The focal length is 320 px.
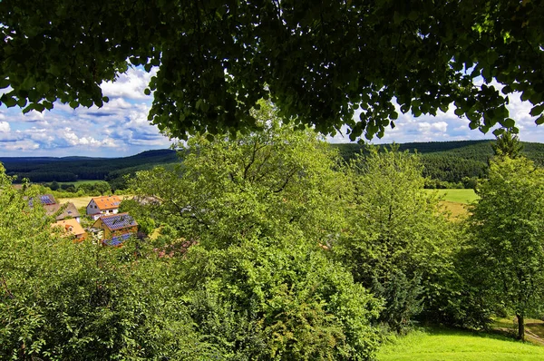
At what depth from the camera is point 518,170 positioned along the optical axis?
18.5 meters

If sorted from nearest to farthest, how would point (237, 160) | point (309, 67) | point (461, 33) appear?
1. point (461, 33)
2. point (309, 67)
3. point (237, 160)

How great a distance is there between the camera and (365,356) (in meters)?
8.84

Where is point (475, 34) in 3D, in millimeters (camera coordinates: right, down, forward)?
(1793, -1290, 2805)

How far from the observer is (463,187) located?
2393 inches

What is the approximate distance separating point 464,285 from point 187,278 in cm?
1561

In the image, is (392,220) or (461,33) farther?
(392,220)

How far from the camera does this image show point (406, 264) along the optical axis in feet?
59.0

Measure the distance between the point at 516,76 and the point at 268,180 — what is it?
11092mm

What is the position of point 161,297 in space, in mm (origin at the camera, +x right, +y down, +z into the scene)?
(-2361, 2497, 6824)

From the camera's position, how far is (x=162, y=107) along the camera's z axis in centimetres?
346

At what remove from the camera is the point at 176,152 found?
14438mm

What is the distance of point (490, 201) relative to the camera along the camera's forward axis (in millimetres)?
17891

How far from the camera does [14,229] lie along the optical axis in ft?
30.7

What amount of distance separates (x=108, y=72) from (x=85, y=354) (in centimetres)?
515

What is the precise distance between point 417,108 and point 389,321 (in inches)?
575

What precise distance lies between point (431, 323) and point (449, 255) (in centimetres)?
415

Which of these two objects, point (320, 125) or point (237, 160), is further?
point (237, 160)

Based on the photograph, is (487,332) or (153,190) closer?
(153,190)

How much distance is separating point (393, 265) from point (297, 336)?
35.2 feet

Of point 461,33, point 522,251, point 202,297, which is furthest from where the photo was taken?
point 522,251

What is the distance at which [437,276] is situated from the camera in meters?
18.5

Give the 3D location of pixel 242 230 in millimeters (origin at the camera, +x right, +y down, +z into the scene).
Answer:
(-1163, 1985, 12562)
